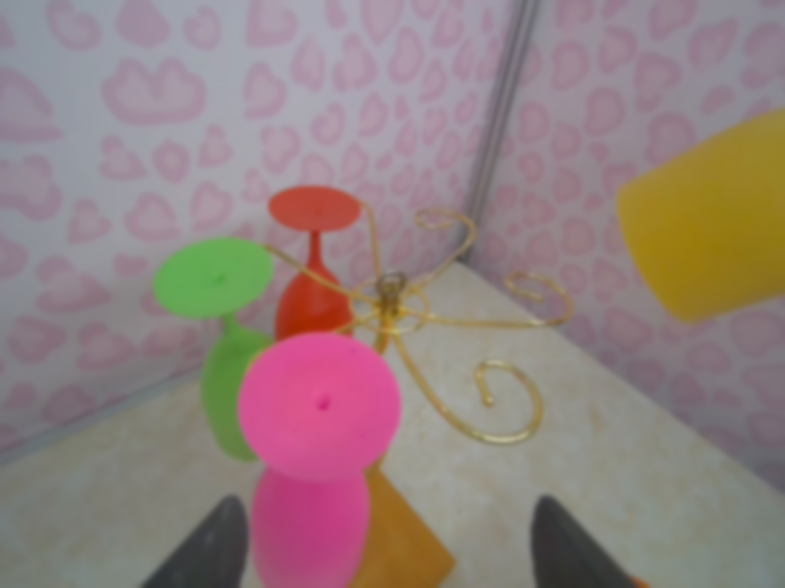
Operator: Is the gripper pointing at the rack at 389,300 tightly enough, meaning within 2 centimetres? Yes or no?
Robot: no
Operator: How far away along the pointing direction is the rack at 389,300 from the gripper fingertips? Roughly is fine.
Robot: 18 centimetres
